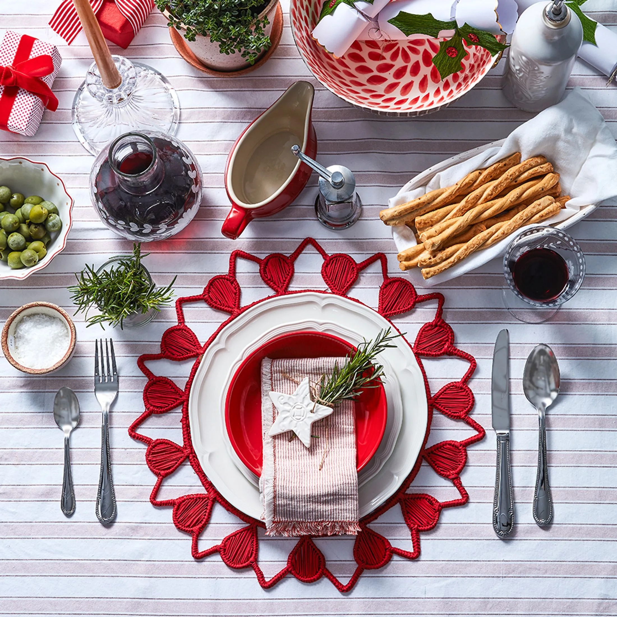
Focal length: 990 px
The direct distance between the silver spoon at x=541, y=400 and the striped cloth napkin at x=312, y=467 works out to 273 millimeters.
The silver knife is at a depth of 1117 millimeters.
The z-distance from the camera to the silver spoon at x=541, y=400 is 1122 millimeters.
